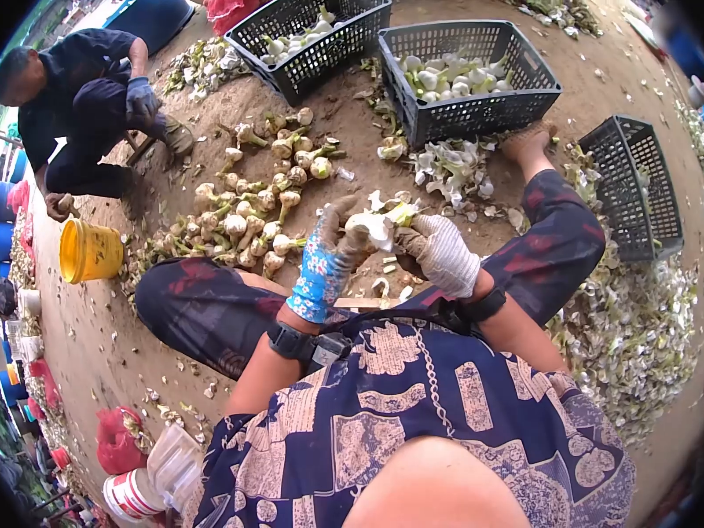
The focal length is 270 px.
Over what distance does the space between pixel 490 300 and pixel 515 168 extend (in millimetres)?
568

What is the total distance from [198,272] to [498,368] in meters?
0.404

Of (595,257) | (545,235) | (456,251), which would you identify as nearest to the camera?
(456,251)

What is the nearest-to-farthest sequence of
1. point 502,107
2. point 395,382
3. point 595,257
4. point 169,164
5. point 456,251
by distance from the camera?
point 395,382 → point 456,251 → point 595,257 → point 502,107 → point 169,164

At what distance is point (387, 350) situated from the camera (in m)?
0.288

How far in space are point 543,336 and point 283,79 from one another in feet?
2.643

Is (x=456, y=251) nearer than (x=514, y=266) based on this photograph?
Yes

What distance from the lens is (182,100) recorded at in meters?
0.820

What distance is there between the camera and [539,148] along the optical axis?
1.815 feet

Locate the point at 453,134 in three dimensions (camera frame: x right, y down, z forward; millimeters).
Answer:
(278, -356, 643)

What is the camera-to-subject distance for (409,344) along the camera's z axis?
0.291 m

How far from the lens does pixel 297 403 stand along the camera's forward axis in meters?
0.223

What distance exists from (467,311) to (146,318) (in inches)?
16.83

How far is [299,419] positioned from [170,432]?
1055mm

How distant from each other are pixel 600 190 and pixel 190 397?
157.8 centimetres

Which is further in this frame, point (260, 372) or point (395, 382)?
point (260, 372)

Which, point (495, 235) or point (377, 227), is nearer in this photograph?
point (377, 227)

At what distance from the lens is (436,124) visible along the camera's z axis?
23.20 inches

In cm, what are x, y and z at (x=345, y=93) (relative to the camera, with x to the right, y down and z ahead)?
(-2.2, -53.2, 72.6)

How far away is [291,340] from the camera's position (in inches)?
11.72

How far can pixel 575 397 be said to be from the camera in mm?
173

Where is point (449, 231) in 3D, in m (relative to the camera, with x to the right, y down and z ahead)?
(0.108, -0.036, 0.286)

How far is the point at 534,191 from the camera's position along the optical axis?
1.589 feet
